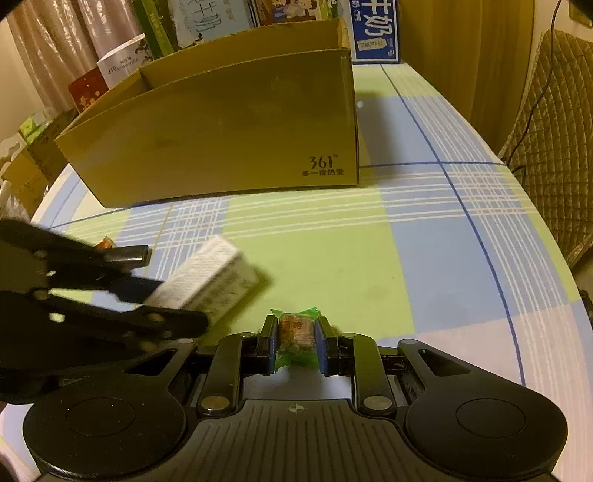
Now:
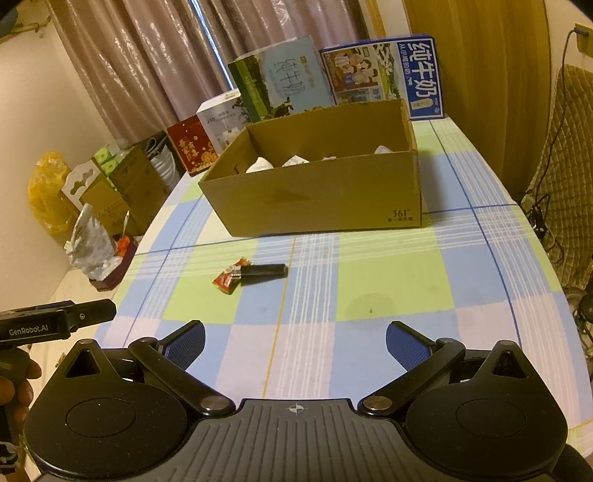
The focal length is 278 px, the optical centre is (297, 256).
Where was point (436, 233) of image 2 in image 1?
[383, 196]
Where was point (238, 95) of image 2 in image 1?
[142, 36]
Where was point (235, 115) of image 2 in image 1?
[138, 60]
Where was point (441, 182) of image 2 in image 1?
[393, 127]
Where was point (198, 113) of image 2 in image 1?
[99, 63]
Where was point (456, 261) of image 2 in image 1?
[418, 243]
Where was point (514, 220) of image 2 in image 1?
[505, 186]
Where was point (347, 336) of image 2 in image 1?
hidden
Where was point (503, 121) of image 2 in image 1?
[472, 79]
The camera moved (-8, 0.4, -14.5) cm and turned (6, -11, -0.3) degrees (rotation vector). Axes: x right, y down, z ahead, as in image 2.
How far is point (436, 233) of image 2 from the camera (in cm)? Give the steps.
Same point in image 1: (383, 196)
Lens distortion: too large to triangulate
Depth ~ 36.8 cm
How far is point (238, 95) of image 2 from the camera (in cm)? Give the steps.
Same point in image 1: (142, 36)
Lens distortion: too large to triangulate
Depth ~ 58.9 cm
